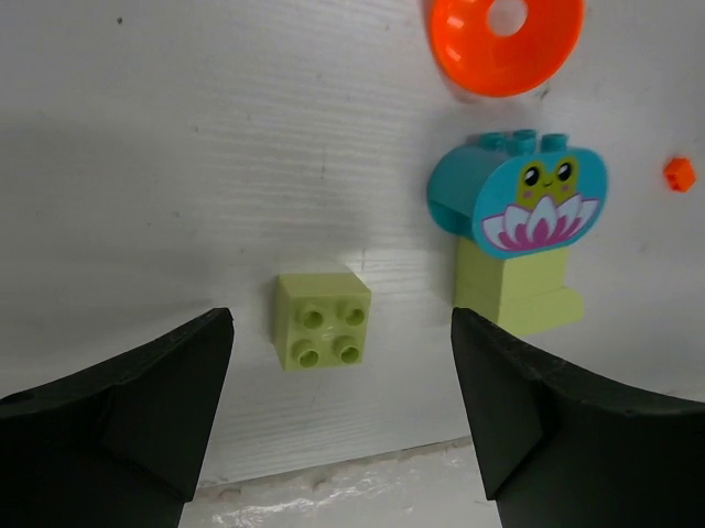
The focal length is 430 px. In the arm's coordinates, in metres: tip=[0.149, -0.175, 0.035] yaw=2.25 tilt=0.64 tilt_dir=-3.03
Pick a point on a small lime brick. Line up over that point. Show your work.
Small lime brick: pixel (322, 319)
Going straight down, the gripper lands at: (332, 309)
Error right in the image ~ -0.004 m
Error up in the image ~ -0.003 m
Image right, in the arm's axes = (cos(yaw), sin(yaw)) = (cos(2.25), sin(2.25)) = (-0.628, 0.778)
Image up, in the arm's axes = (-sin(yaw), cos(yaw)) = (-0.778, -0.628)
Move = error right * image right + error up * image up = -0.004 * (-0.628, 0.778) + (-0.003) * (-0.778, -0.628) = (0.005, -0.001) m
Target = tip + move = (0.149, -0.175) + (0.005, -0.001) = (0.154, -0.176) m
Distance to move = sqrt(0.005**2 + (-0.001)**2) = 0.005 m
Lined up before moving (within 0.02 m)? 0.005 < 0.02, so yes
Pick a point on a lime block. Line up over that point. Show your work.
Lime block: pixel (512, 290)
Going straight down, the gripper lands at: (332, 309)
Error right in the image ~ 0.071 m
Error up in the image ~ 0.000 m
Image right, in the arm's axes = (cos(yaw), sin(yaw)) = (cos(2.25), sin(2.25)) = (-0.628, 0.778)
Image up, in the arm's axes = (-sin(yaw), cos(yaw)) = (-0.778, -0.628)
Move = error right * image right + error up * image up = 0.071 * (-0.628, 0.778) + 0.000 * (-0.778, -0.628) = (-0.045, 0.055) m
Target = tip + move = (0.149, -0.175) + (-0.045, 0.055) = (0.104, -0.120) m
Distance to move = sqrt((-0.045)**2 + 0.055**2) = 0.071 m
Lined up before moving (within 0.02 m)? 0.071 >= 0.02, so no
